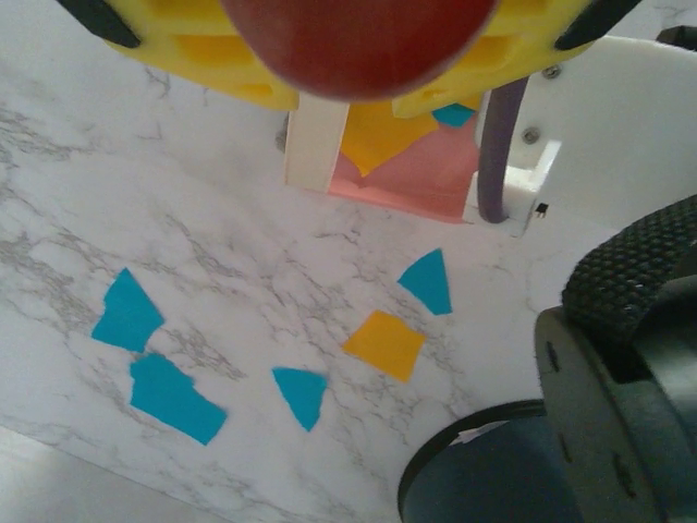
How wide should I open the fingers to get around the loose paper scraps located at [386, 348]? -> 5.3cm
